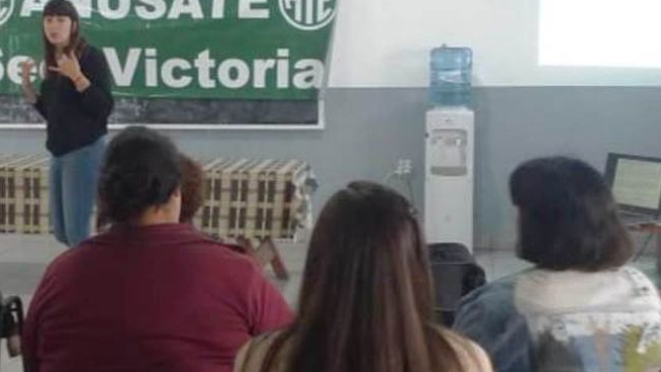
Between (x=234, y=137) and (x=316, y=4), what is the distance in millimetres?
920

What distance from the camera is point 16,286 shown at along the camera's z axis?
6060 mm

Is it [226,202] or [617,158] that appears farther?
[226,202]

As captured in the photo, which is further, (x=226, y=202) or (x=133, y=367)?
(x=226, y=202)

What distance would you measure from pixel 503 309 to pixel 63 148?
3315 mm

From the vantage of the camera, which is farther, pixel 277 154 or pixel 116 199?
pixel 277 154

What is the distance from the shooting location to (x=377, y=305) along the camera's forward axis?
1.52 meters

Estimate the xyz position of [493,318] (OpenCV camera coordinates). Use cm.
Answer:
(30, 25, 228)

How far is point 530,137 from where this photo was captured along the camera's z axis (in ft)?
22.9

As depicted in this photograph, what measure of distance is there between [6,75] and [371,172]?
2.27m

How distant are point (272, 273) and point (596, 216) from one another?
4.08m

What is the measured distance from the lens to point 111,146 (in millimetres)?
2525

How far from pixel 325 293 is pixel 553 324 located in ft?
2.70

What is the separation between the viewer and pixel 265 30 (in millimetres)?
7065

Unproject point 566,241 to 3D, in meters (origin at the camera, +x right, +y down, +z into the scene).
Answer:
(0.44, 0.10, 2.31)

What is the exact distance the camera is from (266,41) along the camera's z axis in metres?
7.07

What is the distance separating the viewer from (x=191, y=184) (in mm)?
3188

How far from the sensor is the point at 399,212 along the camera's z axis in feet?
5.23

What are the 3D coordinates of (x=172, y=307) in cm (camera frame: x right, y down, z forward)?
(-29, 22, 220)

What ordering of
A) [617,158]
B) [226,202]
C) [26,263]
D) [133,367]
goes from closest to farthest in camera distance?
[133,367], [617,158], [226,202], [26,263]

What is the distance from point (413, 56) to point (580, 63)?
0.92 metres

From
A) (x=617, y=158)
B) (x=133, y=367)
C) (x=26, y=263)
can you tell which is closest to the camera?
(x=133, y=367)

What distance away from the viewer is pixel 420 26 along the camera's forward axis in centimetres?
696
